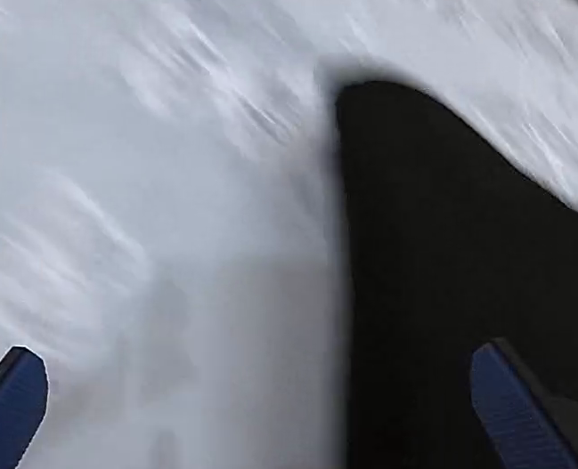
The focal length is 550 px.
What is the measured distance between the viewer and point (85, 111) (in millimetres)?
250

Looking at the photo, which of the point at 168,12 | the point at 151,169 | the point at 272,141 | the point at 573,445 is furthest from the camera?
the point at 168,12

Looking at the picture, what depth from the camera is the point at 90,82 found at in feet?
0.859

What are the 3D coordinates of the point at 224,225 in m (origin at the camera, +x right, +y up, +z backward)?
(-0.029, 0.004, -0.248)

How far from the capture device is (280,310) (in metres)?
0.235

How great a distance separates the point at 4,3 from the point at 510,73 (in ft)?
1.429

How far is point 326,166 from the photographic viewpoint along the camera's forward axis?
298mm

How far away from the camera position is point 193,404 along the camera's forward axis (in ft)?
0.644

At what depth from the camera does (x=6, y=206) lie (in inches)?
8.10

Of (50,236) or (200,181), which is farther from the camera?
(200,181)

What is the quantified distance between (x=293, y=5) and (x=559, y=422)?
0.365 metres

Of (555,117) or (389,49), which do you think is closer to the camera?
(389,49)

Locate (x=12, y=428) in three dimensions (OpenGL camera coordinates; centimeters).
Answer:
(-5.5, -4.0, -9.5)

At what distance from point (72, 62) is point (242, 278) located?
146mm

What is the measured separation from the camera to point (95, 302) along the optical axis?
0.664 feet

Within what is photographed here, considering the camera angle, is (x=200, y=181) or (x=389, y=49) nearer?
(x=200, y=181)

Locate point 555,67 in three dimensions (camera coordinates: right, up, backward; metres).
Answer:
(0.306, 0.184, -0.553)

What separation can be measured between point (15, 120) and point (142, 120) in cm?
6.4

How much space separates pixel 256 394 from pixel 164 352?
40 millimetres

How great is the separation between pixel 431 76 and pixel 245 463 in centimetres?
32.3

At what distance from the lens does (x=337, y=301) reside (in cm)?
25.0

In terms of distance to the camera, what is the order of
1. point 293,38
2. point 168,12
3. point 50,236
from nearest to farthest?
point 50,236
point 168,12
point 293,38

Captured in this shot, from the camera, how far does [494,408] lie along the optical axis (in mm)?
109
